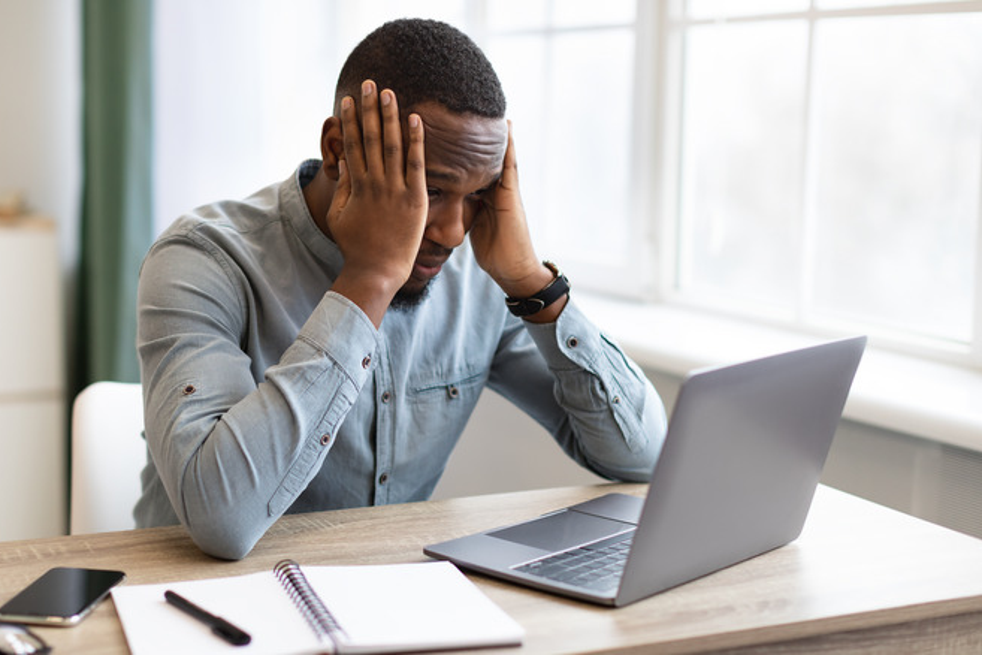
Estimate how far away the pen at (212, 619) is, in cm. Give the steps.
Edge pixels: (164, 592), (249, 644)
Physical size across the view ≈ 8.7 cm
Apparent size = √((249 − 164)² + (644 − 592)²) = 100 px
Focal length ≈ 1210 px
Depth = focal length × physical size / apparent size = 1210 × 8.7 / 100 = 105.3 cm
